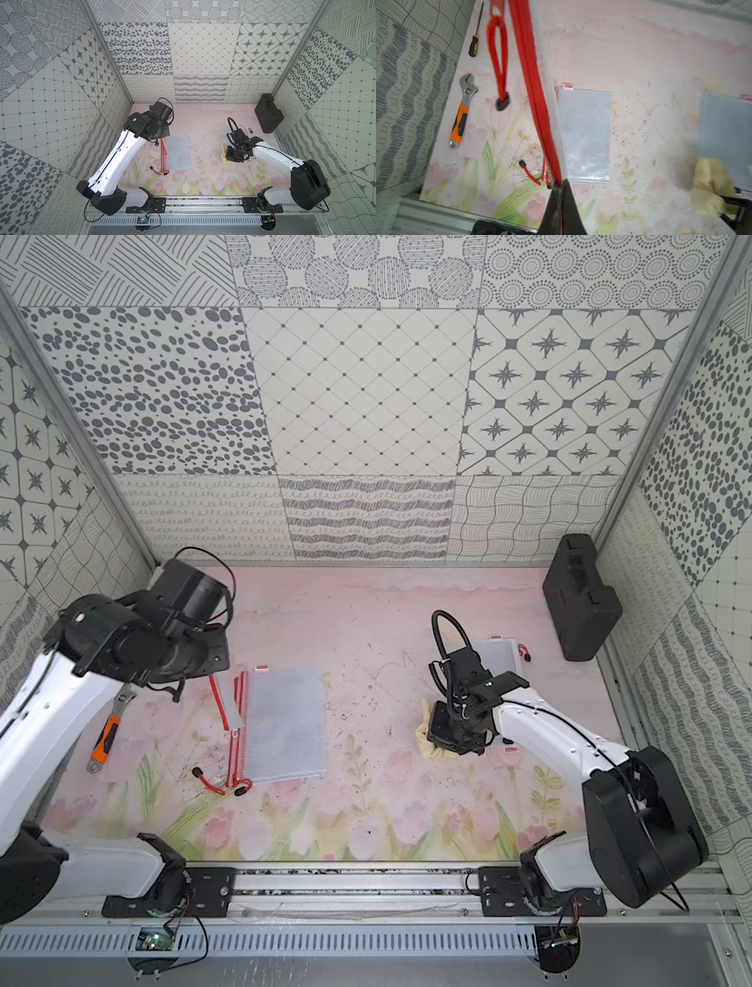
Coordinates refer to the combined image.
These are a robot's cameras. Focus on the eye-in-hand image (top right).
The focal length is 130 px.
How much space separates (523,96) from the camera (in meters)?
0.40

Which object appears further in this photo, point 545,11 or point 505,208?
point 545,11

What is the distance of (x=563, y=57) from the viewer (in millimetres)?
409

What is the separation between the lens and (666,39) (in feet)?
1.38

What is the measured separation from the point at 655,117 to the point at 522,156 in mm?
410

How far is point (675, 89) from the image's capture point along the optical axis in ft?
1.33

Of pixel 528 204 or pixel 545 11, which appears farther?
pixel 545 11

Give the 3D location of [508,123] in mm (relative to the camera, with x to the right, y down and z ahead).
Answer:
(-156, 25, 387)

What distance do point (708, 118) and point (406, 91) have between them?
0.82m

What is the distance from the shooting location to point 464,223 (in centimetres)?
36.2

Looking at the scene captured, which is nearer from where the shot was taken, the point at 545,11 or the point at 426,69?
the point at 426,69

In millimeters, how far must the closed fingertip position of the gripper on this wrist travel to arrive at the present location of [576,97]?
321

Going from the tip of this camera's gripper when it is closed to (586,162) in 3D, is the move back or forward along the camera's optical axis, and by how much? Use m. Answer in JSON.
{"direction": "forward", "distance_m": 0.283}

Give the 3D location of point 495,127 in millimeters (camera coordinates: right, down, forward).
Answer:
(-194, 35, 386)

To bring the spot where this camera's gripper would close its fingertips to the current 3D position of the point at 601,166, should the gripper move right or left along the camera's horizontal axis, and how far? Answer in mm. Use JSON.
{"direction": "right", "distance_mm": 114}

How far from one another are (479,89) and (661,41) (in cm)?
58.6

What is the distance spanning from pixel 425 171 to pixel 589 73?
0.57m

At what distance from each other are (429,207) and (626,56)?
0.71 meters

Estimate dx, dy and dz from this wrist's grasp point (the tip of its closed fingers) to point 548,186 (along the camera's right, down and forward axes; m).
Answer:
(-0.038, 0.141, 0.278)

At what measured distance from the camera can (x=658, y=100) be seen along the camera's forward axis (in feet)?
1.31

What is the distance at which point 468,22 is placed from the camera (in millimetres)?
418

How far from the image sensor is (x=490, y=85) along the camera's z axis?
398 mm

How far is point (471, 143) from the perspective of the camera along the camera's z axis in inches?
15.01

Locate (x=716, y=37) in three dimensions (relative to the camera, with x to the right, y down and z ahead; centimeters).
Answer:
(50.3, -23.2, 42.5)

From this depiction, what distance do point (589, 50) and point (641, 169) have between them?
0.37 m
